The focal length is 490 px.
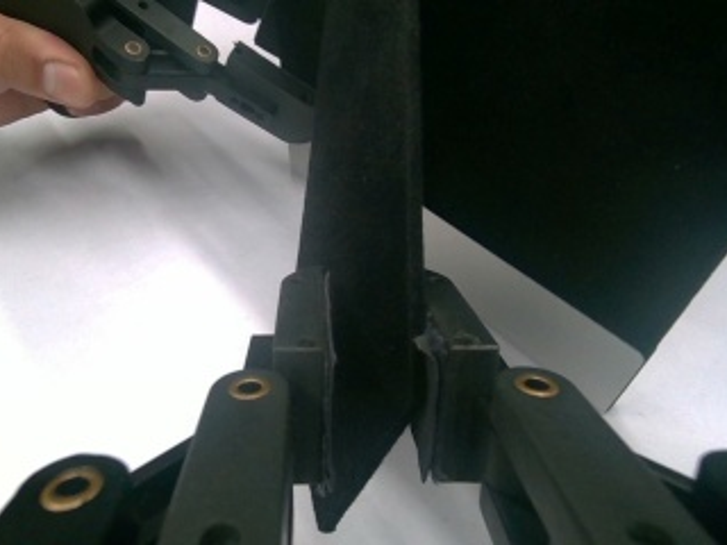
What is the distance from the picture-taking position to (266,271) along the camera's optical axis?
0.188 metres

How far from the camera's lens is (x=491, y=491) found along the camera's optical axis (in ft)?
0.248

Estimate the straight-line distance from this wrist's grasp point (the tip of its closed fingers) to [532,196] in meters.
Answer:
0.051

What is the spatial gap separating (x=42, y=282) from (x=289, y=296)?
15.8 cm

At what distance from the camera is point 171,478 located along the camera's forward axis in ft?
0.206

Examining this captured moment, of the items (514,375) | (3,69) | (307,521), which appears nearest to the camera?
(514,375)

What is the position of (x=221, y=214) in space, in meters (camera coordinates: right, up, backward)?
(-0.062, 0.025, -0.210)

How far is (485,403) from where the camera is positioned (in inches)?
3.05

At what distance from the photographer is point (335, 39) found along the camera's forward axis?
0.092 m

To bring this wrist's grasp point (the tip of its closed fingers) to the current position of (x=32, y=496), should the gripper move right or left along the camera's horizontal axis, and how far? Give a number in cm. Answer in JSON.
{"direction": "left", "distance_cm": 3.5}

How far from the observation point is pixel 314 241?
10.4 centimetres

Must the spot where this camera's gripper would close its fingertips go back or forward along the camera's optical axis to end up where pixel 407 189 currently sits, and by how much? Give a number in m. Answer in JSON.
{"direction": "back", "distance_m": 0.027}

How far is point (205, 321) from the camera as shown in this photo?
0.574ft

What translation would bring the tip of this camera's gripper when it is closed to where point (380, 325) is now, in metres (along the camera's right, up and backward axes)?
(0.004, -0.001, 0.023)

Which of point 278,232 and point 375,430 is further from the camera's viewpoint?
point 278,232

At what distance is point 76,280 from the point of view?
0.193 metres

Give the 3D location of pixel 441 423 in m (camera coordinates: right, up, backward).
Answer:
(0.012, -0.024, -0.078)

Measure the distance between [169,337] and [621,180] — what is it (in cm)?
14.5

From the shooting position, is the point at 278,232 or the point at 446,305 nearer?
the point at 446,305

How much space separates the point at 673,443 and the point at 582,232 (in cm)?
6.6

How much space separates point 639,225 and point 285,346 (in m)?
0.080

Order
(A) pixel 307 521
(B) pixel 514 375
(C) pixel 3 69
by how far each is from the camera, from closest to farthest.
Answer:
(B) pixel 514 375, (A) pixel 307 521, (C) pixel 3 69

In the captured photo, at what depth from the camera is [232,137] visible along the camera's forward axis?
245 mm

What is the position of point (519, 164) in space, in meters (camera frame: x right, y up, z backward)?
(0.037, 0.026, -0.123)

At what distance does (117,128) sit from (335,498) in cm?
25.0

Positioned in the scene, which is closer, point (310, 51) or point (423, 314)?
point (423, 314)

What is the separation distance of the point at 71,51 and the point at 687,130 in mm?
174
